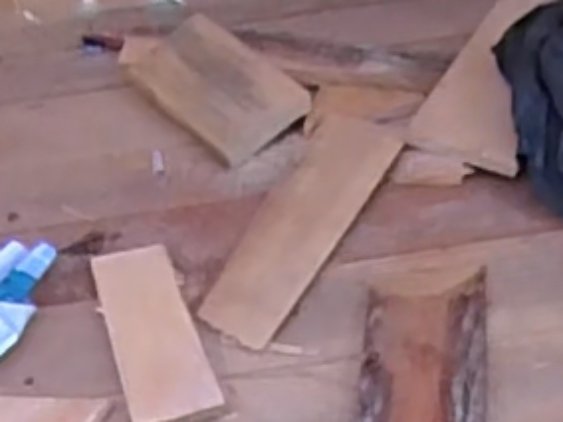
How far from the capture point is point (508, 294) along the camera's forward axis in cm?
85.5

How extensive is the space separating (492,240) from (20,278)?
1.180 feet

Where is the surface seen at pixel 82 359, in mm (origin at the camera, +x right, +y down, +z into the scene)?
(-144, 107, 822)

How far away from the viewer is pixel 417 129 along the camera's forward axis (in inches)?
37.37

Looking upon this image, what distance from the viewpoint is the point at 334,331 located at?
827 mm

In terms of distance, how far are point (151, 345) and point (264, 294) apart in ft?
0.316

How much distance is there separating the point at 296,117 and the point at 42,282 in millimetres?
269

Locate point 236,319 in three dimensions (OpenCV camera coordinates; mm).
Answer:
(-32, 79, 832)

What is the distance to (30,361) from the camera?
821mm

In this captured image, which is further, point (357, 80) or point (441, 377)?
point (357, 80)

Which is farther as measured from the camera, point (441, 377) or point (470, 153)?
point (470, 153)

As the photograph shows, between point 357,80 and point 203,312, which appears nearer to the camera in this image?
point 203,312

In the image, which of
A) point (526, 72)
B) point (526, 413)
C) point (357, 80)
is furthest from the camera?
point (357, 80)

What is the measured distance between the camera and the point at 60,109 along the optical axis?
1054 mm

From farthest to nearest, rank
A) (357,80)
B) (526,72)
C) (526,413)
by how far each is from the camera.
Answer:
(357,80) > (526,72) > (526,413)

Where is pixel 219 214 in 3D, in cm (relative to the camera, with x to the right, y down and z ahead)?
(-5.1, 0.3, 93.3)

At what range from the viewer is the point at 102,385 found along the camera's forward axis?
0.802 metres

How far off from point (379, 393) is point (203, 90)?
0.368 m

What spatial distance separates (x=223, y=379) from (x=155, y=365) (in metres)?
0.050

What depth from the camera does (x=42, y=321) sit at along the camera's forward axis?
2.793 feet

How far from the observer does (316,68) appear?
1044 mm

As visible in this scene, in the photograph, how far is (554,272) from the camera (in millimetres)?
870

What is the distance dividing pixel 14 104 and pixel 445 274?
44.6 centimetres
